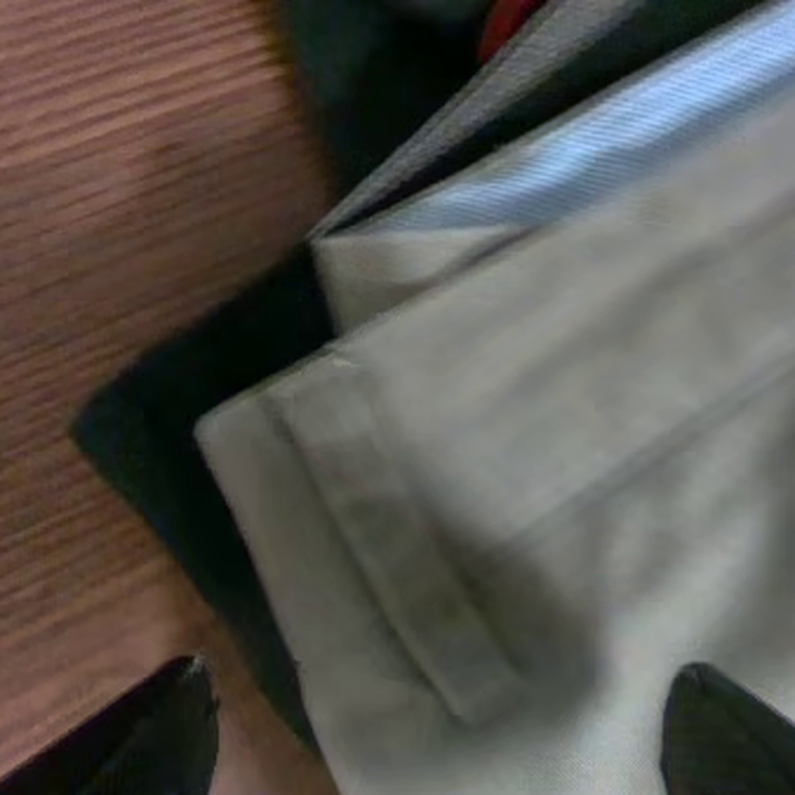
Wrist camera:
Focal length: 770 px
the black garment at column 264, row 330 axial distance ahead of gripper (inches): 2.6
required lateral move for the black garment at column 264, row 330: left
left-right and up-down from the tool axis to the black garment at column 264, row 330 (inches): left by 1.3, then up by 1.0
